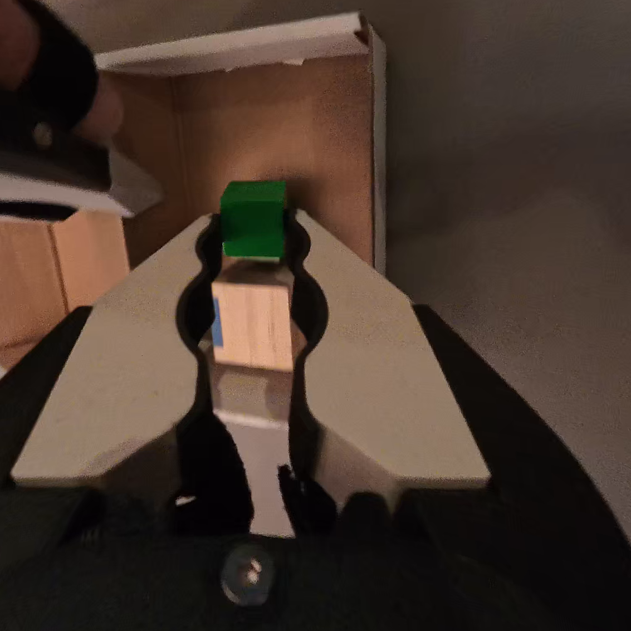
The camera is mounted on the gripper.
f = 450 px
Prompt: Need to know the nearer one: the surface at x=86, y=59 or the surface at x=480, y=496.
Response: The surface at x=480, y=496.

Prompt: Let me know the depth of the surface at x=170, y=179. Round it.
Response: 8 inches.

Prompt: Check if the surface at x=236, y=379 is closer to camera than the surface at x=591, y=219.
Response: Nope.

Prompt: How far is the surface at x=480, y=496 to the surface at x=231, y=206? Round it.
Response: 4 inches.

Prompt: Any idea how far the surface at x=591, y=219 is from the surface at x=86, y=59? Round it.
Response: 8 inches.

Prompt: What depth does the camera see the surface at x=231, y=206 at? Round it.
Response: 5 inches.

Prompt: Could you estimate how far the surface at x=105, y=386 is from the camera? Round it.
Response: 3 inches.

